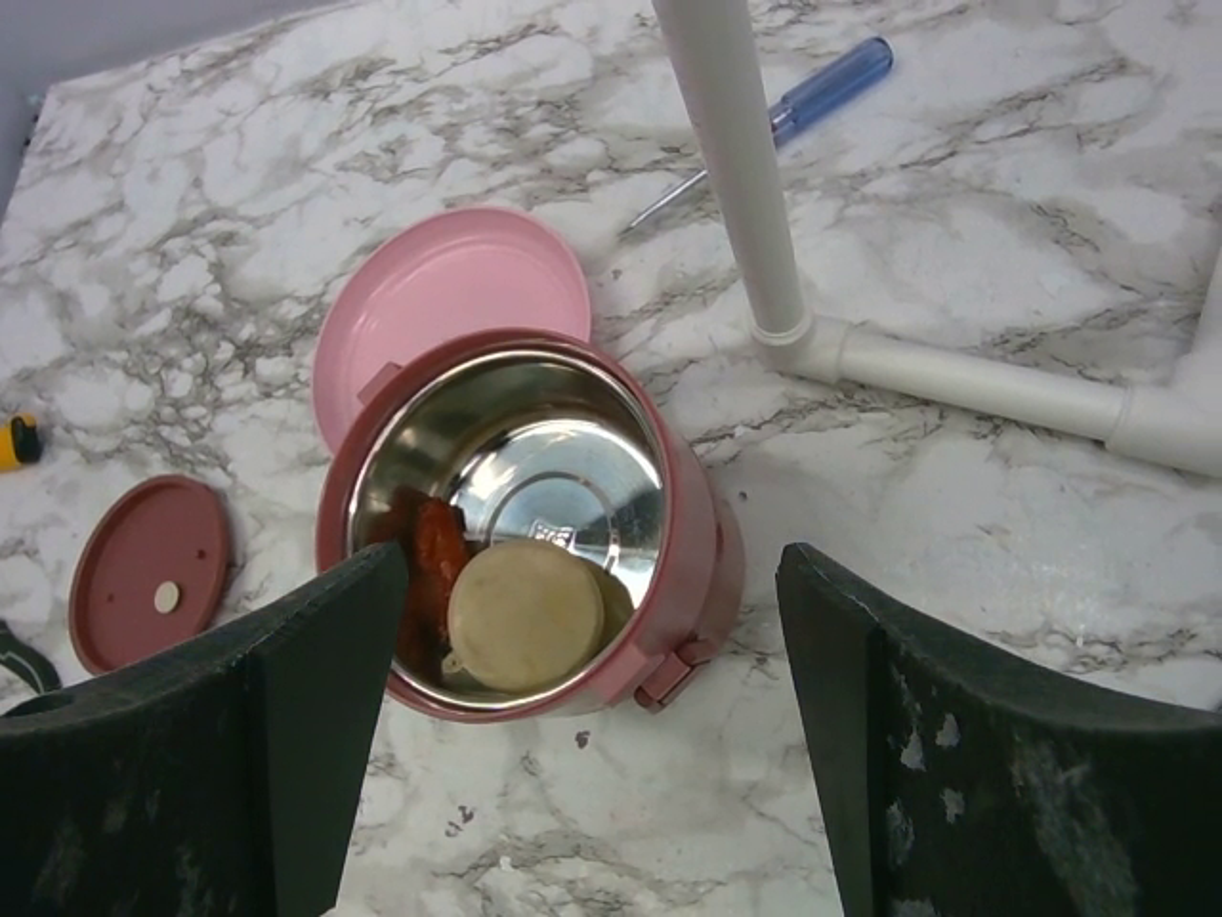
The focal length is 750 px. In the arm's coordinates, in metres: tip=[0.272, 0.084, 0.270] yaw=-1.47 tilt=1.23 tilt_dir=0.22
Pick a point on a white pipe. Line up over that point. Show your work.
White pipe: pixel (707, 33)
Spot straight below the gripper: (774, 660)
Offset right in the image: about 0.029 m (as if seen from straight overhead; perspective puts the point's pixel left of the landing spot)
Offset up in the image: about 0.150 m
Image right, in the arm's axes = (cos(yaw), sin(yaw)) = (cos(-1.47), sin(-1.47)) = (0.101, -0.995)
Image up, in the arm's axes = (-sin(yaw), cos(yaw)) = (0.995, 0.101)
Move = offset right * image right + offset up * image up = 0.029 * (0.101, -0.995) + 0.150 * (0.995, 0.101) = (0.152, -0.014) m
New position = tip + move = (0.272, 0.084) + (0.152, -0.014) = (0.424, 0.070) m
Distance to move = sqrt(0.152^2 + (-0.014)^2) = 0.153 m
Already lined up (within 0.02 m)? 0.153 >= 0.02, so no
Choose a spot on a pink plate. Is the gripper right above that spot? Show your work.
Pink plate: pixel (472, 268)
Spot straight below the gripper: (774, 660)
Offset right in the image: about -0.176 m
Offset up in the image: about 0.262 m
Image right, in the arm's axes = (cos(yaw), sin(yaw)) = (cos(-1.47), sin(-1.47)) = (0.101, -0.995)
Image up, in the arm's axes = (-sin(yaw), cos(yaw)) = (0.995, 0.101)
Move = offset right * image right + offset up * image up = -0.176 * (0.101, -0.995) + 0.262 * (0.995, 0.101) = (0.243, 0.202) m
New position = tip + move = (0.272, 0.084) + (0.243, 0.202) = (0.515, 0.286) m
Distance to move = sqrt(0.243^2 + 0.202^2) = 0.316 m
Lined up (within 0.02 m)? 0.316 >= 0.02, so no
